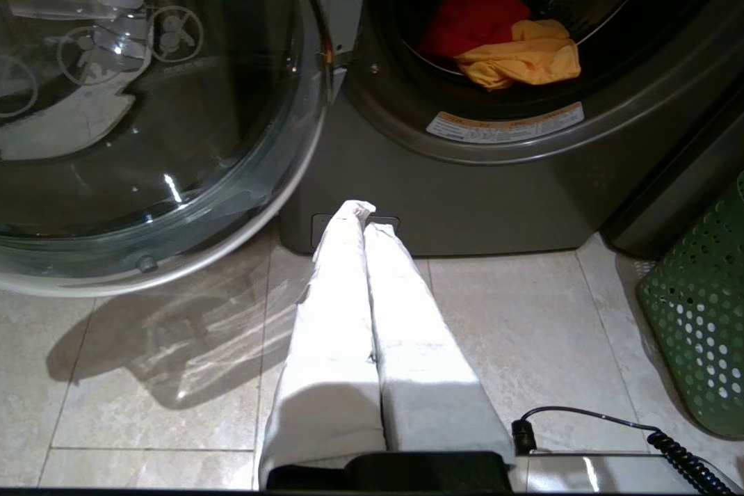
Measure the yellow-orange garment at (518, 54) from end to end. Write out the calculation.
True size ~ 17.8 cm
Edge pixels: (458, 65), (576, 45)
Size in pixels = sqrt((576 - 458)**2 + (65 - 45)**2) = 120 px
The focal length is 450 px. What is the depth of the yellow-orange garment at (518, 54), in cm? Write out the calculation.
Depth = focal length * true size / size in pixels = 450 * 17.8 / 120 = 66.8 cm
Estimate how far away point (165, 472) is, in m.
0.723
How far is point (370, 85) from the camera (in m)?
0.637
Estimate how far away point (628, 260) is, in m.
0.983
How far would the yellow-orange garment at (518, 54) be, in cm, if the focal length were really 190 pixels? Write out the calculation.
Depth = focal length * true size / size in pixels = 190 * 17.8 / 120 = 28.2 cm
